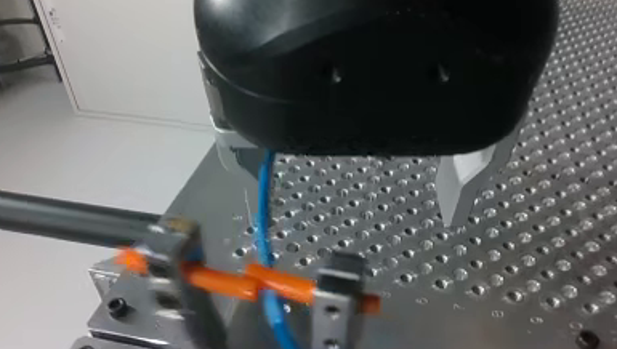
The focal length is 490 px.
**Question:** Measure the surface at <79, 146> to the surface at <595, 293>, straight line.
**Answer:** Approx. 162.2 cm

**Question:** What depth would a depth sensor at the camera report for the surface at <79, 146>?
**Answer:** Approx. 160.7 cm

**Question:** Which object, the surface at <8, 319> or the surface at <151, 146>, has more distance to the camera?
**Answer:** The surface at <151, 146>

